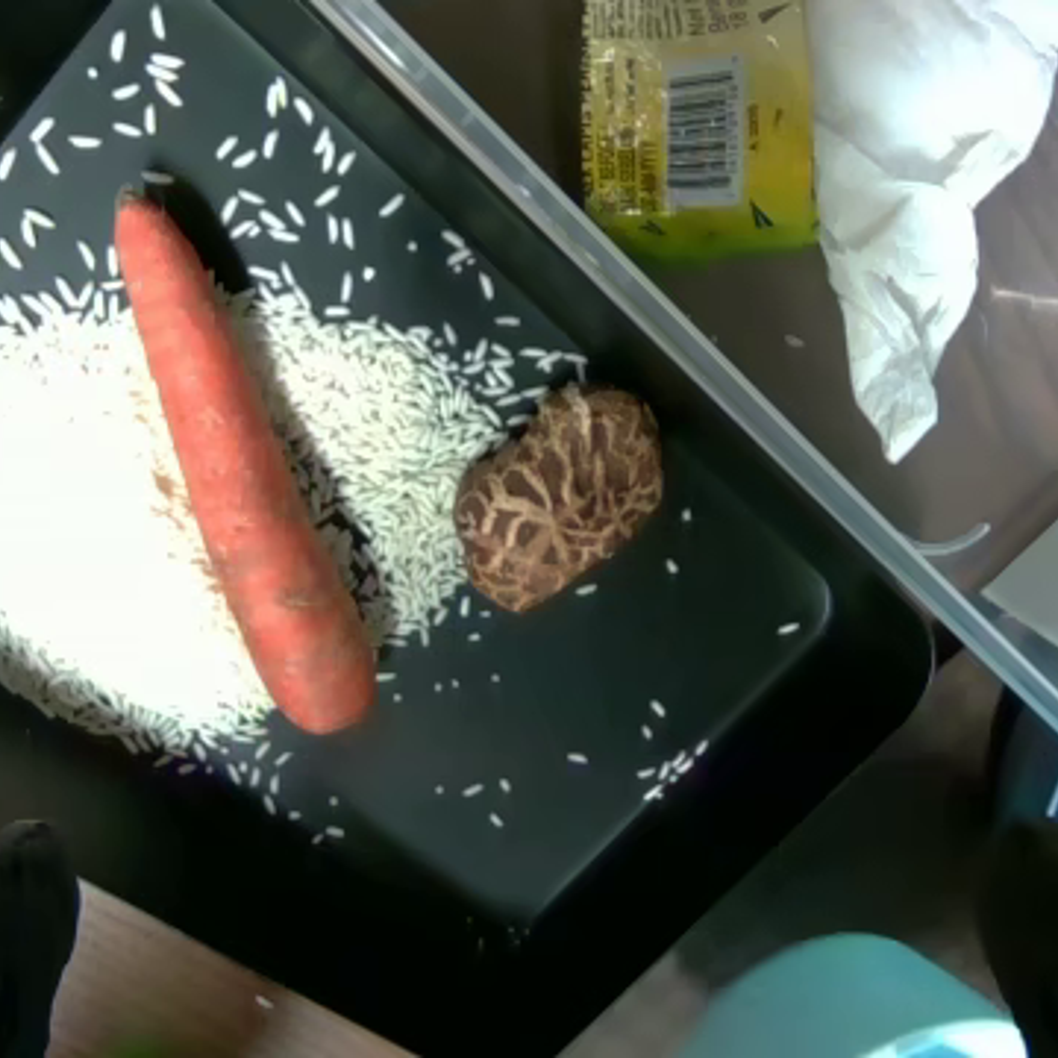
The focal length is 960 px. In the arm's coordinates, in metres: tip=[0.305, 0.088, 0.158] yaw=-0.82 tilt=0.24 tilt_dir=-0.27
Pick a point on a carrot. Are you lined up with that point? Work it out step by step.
Carrot: at (295, 612)
Going straight down, the gripper lands at: (394, 455)
Gap right in the picture ≈ -0.027 m
Gap up in the picture ≈ -0.031 m
Picture right, in the arm's axes = (cos(yaw), sin(yaw)) = (cos(-0.82), sin(-0.82)) = (0.682, -0.731)
Picture up, in the arm's axes = (-sin(yaw), cos(yaw)) = (0.731, 0.682)
Move = gap right × picture right + gap up × picture up = -0.027 × (0.682, -0.731) + (-0.031) × (0.731, 0.682) = (-0.041, -0.001) m
New position = tip + move = (0.305, 0.088) + (-0.041, -0.001) = (0.264, 0.087) m
Distance to move = √((-0.041)² + (-0.001)²) = 0.041 m
Lined up (within 0.02 m)? 0.041 ≥ 0.02, so no
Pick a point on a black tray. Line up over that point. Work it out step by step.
Black tray: at (465, 930)
Going straight down, the gripper lands at: (394, 455)
Gap right in the picture ≈ 0.017 m
Gap up in the picture ≈ -0.159 m
Picture right, in the arm's axes = (cos(yaw), sin(yaw)) = (cos(-0.82), sin(-0.82)) = (0.682, -0.731)
Picture up, in the arm's axes = (-sin(yaw), cos(yaw)) = (0.731, 0.682)
Move = gap right × picture right + gap up × picture up = 0.017 × (0.682, -0.731) + (-0.159) × (0.731, 0.682) = (-0.105, -0.121) m
New position = tip + move = (0.305, 0.088) + (-0.105, -0.121) = (0.200, -0.033) m
Distance to move = √((-0.105)² + (-0.121)²) = 0.160 m
Lined up already (within 0.02 m)? 0.160 ≥ 0.02, so no
